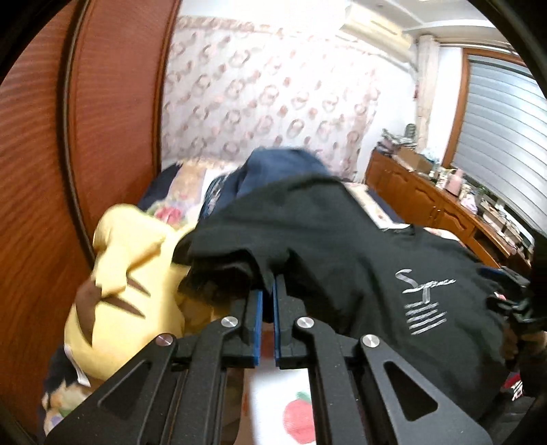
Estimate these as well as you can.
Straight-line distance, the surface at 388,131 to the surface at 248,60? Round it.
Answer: 5 ft
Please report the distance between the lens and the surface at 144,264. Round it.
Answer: 1 ft
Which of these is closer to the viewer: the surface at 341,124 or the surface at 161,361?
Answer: the surface at 161,361
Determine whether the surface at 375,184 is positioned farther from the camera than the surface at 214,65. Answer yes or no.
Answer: yes
